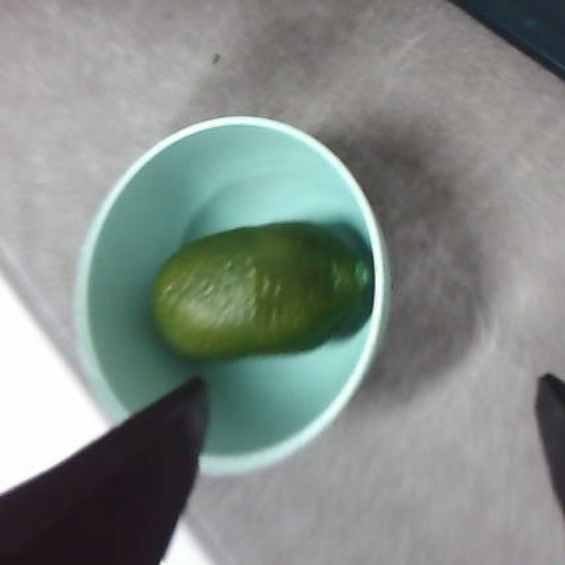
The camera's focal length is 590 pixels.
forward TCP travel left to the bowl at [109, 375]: 7.9 cm.
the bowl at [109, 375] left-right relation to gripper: Left.
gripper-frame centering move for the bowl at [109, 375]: Left by 9.4 cm / down by 4.6 cm.
